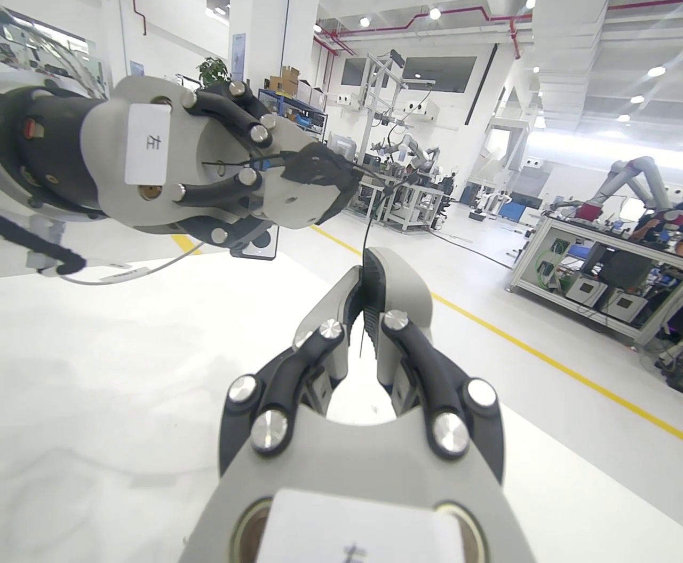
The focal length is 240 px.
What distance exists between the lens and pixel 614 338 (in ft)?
7.727

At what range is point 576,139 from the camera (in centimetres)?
528.3

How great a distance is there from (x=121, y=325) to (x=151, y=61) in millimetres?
7129

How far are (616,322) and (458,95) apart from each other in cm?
568.0

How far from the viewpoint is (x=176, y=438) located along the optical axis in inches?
9.70

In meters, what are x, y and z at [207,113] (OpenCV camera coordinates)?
(-0.076, -0.074, 0.117)

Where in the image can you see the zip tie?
[368,229]

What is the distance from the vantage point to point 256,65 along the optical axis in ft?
12.882

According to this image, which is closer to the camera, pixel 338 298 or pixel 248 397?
pixel 248 397

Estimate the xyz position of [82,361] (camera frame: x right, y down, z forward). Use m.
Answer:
(-0.338, 0.118, 0.286)

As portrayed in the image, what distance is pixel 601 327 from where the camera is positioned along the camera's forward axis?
2.513 meters

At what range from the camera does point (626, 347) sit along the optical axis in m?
2.236

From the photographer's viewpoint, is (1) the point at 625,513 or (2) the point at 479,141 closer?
(1) the point at 625,513

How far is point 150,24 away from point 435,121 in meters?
6.145

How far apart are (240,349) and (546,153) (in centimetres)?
736.9

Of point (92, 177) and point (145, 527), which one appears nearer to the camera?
point (92, 177)

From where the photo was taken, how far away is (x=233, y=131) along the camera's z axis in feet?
0.397

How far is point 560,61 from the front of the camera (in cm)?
421.6
